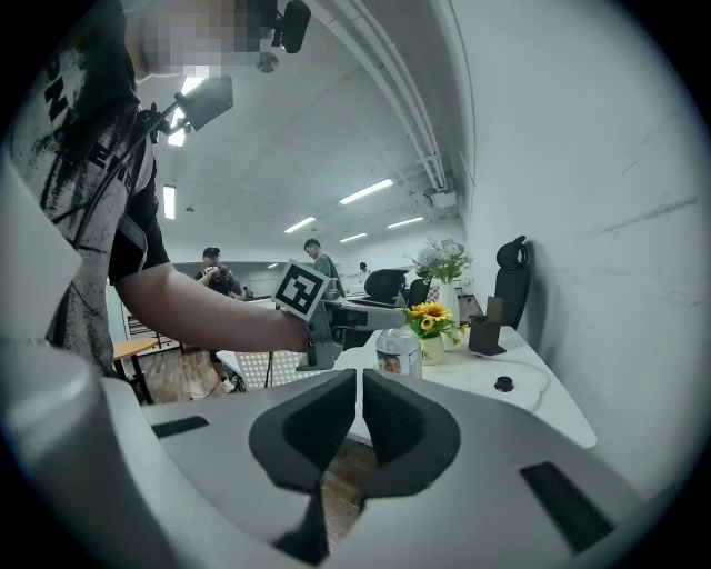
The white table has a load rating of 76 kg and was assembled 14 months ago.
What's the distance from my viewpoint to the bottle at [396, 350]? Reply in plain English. That's 0.23 m.
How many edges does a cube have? Twelve edges
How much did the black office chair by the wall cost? Can't tell from the photo
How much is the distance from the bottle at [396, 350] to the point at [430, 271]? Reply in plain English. Estimated: 0.38 m.
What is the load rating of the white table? The white table's load rating is 76 kg.
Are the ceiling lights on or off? The ceiling lights are on.
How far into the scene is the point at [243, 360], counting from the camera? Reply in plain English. Approximately 0.35 m.
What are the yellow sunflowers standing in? A small pale pot
